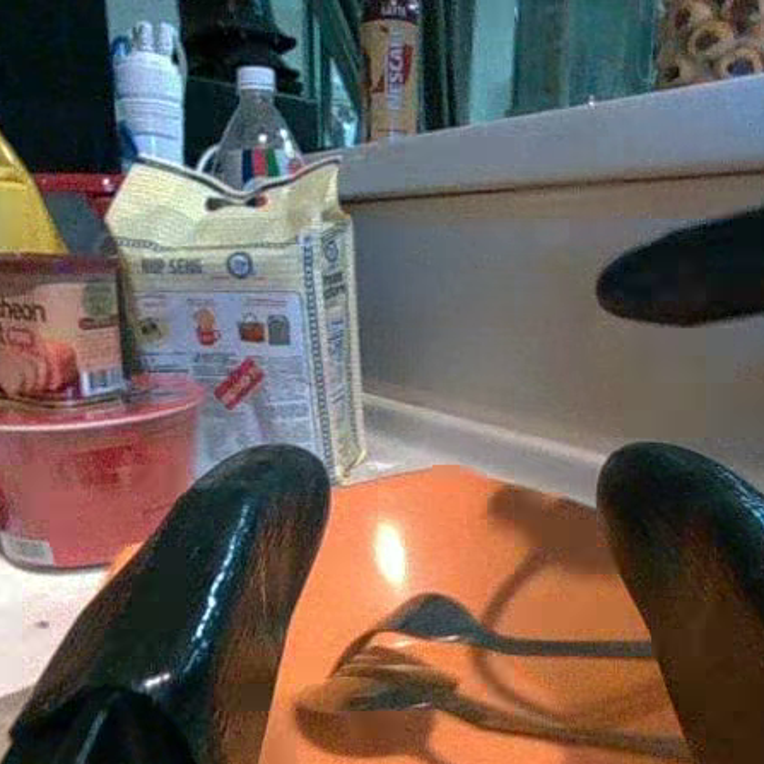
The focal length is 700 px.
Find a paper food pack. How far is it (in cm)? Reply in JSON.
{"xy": [245, 310], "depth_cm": 32.1}
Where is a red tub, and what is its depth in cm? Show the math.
Pixel: (79, 464)
Edges: (79, 404), (100, 565)
Apparent size = √((100 - 79)² + (565 - 404)²) = 162 px
True size ≈ 6.7 cm
Depth = focal length × true size / apparent size = 700 × 6.7 / 162 = 29.0 cm
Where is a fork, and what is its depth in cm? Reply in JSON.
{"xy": [409, 691], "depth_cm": 20.7}
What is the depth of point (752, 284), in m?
0.19
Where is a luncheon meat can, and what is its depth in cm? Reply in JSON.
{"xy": [36, 323], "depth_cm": 28.0}
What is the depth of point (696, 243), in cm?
20.4
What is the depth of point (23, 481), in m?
0.27
